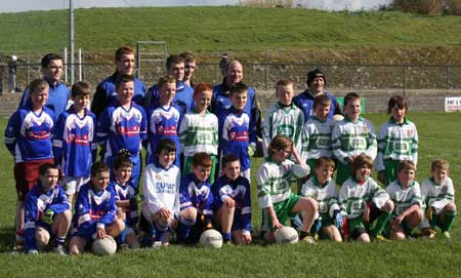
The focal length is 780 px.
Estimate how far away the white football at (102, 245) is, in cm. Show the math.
Endpoints: (91, 246), (117, 246)
Physical size ≈ 23.5 cm
Size in pixels = 117 - 91 = 26 px
Depth = focal length * physical size / size in pixels = 780 * 23.5 / 26 = 705.0 cm
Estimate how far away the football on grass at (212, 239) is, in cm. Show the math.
Endpoints: (198, 240), (223, 240)
Physical size ≈ 23.6 cm
Size in pixels = 223 - 198 = 25 px
Depth = focal length * physical size / size in pixels = 780 * 23.6 / 25 = 736.3 cm
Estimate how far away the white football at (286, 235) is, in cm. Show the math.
Endpoints: (274, 235), (298, 235)
Physical size ≈ 24.1 cm
Size in pixels = 298 - 274 = 24 px
Depth = focal length * physical size / size in pixels = 780 * 24.1 / 24 = 783.2 cm
